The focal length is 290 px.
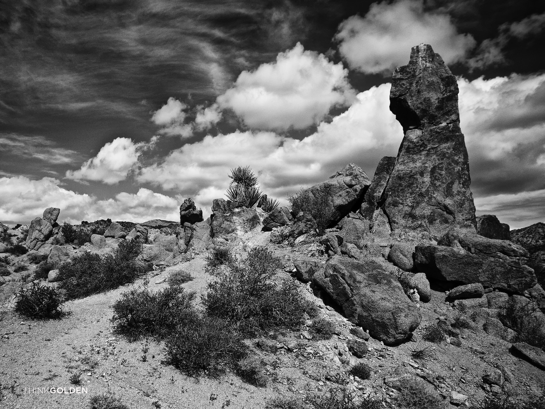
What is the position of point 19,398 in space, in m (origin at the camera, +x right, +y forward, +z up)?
(-4.74, 5.41, -3.64)

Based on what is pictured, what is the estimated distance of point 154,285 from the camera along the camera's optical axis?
12281 millimetres

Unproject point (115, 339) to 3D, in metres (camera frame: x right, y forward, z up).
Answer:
(-4.41, 8.11, -3.79)

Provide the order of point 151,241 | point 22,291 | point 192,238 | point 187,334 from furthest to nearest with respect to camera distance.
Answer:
point 151,241, point 192,238, point 22,291, point 187,334

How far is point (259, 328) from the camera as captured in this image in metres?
9.16

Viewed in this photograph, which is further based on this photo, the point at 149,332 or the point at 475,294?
the point at 475,294

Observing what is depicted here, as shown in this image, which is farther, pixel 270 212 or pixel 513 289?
pixel 270 212

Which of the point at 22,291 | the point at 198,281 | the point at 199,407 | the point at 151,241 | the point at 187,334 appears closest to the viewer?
the point at 199,407

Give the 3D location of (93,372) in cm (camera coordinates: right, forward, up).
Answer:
(-412, 662, -386)

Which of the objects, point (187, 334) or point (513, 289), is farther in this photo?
point (513, 289)

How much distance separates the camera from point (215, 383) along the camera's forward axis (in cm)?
690

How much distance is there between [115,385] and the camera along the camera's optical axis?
634 centimetres

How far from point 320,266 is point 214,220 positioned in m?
7.90

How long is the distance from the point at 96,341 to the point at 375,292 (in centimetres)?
843

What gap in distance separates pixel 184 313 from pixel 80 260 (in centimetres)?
972

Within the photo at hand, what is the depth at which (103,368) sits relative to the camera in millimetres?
6844

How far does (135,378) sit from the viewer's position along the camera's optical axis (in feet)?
21.9

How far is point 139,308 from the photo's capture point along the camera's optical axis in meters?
8.64

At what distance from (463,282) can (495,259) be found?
1415 mm

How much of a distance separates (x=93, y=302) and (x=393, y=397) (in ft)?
34.5

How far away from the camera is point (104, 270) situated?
12609 mm

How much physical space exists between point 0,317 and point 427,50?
822 inches

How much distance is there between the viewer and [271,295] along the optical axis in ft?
32.2
